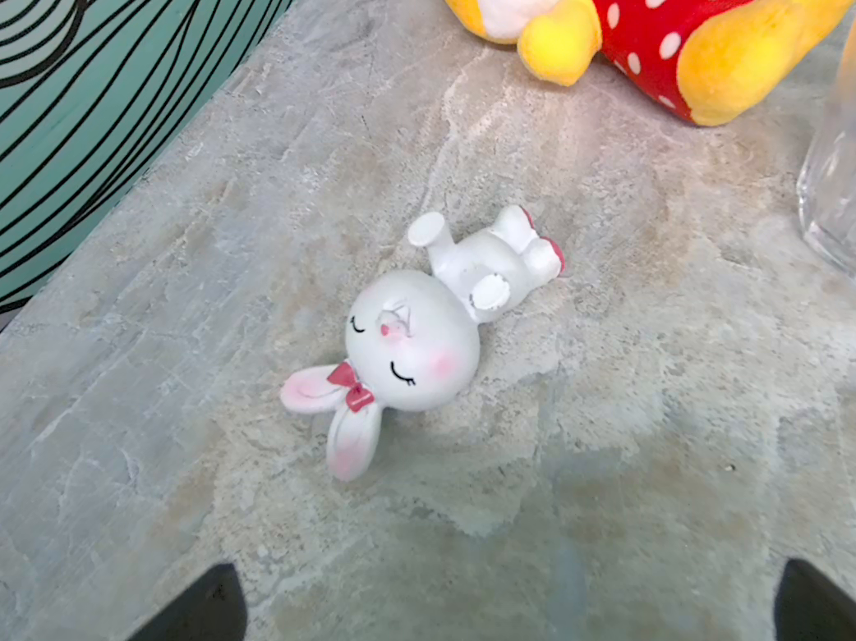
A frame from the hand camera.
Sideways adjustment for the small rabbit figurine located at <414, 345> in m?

0.025 to the left

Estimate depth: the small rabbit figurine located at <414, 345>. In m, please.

0.154

